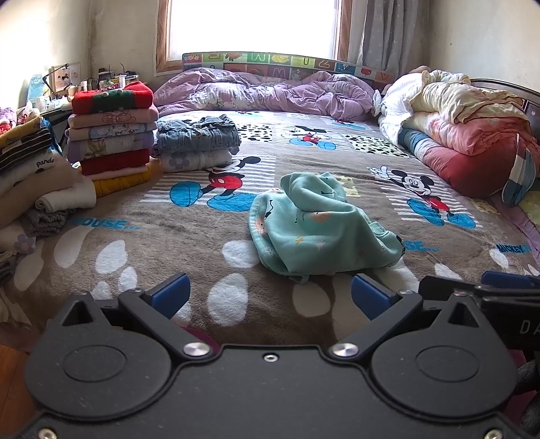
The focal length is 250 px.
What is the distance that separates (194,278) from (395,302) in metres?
0.318

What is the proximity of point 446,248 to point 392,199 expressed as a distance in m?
0.212

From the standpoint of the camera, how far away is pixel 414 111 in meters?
1.015

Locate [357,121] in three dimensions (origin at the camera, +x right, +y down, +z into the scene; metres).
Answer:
(0.570, -0.643, 1.525)

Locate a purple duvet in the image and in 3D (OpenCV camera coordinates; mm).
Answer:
(270,91), at (-9, -848, 1550)

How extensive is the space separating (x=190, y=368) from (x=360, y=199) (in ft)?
2.019

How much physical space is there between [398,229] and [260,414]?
0.544m

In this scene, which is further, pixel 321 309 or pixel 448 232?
pixel 448 232

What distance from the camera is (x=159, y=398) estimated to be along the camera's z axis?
40mm

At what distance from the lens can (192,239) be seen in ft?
1.408

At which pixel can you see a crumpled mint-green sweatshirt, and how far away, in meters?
(317, 226), 0.347 meters

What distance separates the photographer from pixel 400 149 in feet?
3.500

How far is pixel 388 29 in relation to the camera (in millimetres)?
1429

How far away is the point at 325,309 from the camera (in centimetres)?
33.9

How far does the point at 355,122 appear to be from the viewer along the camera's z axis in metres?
1.459

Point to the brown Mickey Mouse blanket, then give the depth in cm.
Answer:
(162, 236), 42.9 cm

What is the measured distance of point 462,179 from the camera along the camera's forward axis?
27.63 inches

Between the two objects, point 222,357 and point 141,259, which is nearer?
point 222,357

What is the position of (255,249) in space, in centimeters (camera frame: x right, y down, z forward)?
(-2.7, 5.3, 42.4)
